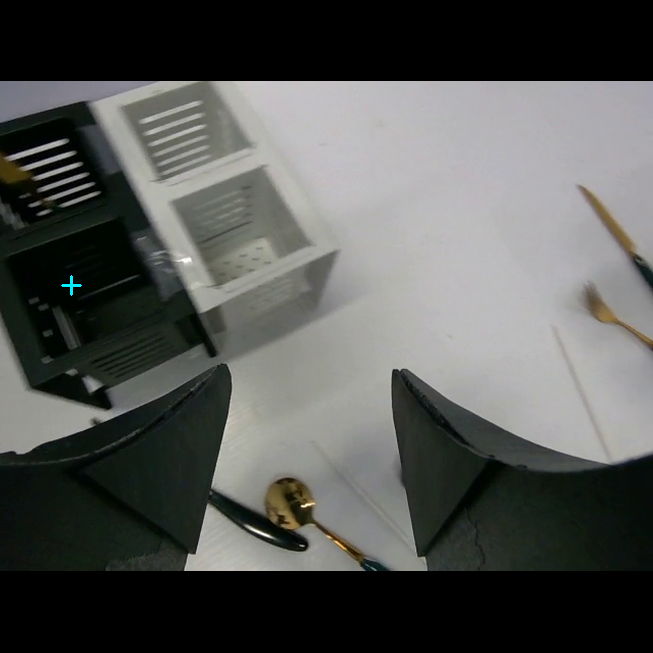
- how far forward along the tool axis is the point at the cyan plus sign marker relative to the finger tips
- about 14 cm
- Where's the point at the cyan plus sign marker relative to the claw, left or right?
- left
